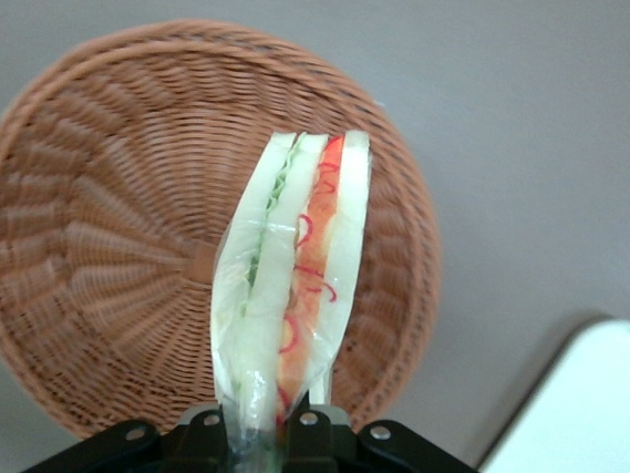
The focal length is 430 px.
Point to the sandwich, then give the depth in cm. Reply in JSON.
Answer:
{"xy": [293, 277], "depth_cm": 14.3}

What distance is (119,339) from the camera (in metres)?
0.315

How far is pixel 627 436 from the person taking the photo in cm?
33.7

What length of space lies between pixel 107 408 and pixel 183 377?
2.16 inches

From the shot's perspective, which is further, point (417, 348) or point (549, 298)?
point (549, 298)

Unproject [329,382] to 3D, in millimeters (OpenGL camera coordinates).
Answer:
(5, -47, -137)

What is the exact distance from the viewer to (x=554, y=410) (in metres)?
0.333

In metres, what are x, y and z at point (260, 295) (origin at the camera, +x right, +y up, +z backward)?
(-0.018, -0.019, -0.139)

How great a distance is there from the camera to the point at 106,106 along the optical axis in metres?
0.267

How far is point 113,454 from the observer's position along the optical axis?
98mm

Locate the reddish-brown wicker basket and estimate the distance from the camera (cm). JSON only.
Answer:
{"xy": [103, 243], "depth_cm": 30.4}

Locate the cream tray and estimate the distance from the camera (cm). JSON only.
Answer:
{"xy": [595, 431], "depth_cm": 33.6}

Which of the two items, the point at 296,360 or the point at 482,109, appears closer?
the point at 296,360

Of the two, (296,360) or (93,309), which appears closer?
(296,360)

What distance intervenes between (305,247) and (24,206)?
22.3 cm

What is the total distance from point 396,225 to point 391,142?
0.051 metres

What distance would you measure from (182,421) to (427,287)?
0.176 m

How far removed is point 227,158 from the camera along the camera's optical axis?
0.291 m

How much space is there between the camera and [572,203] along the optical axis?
1.005 feet

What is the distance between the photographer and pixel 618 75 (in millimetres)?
291
